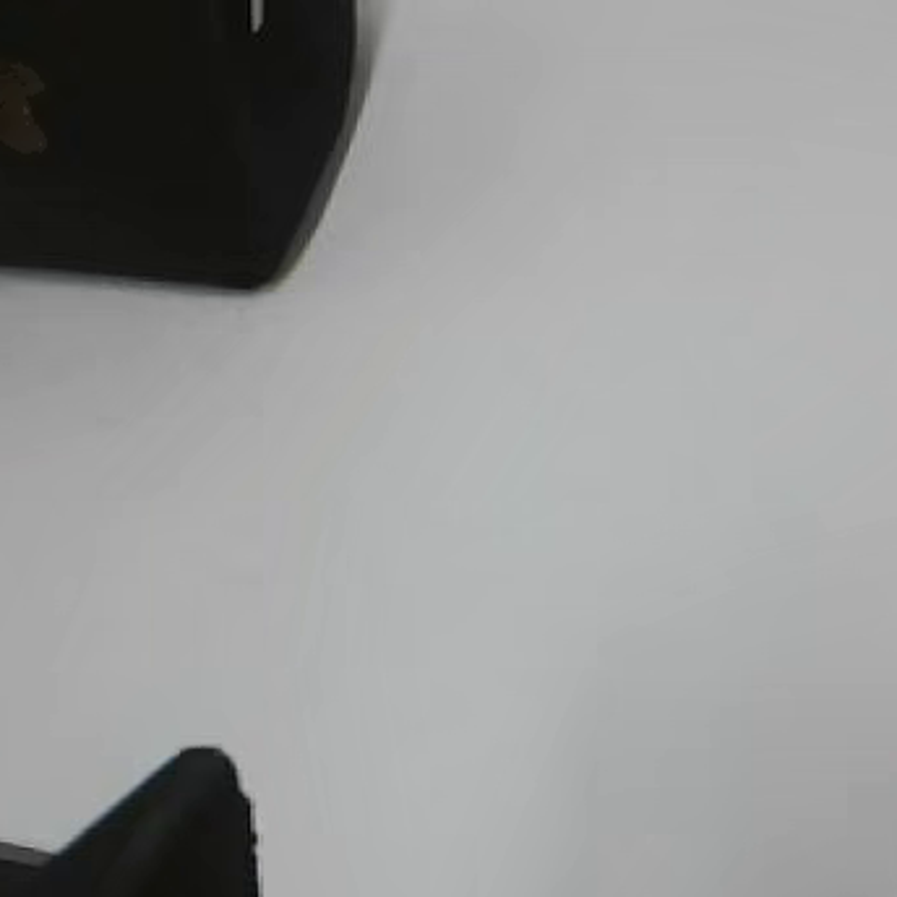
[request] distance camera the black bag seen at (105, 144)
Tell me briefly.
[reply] It's roughly 41.5 centimeters from the lens.
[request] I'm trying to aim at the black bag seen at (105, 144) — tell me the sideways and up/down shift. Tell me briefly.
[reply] 14.9 centimeters left and 2.9 centimeters up.
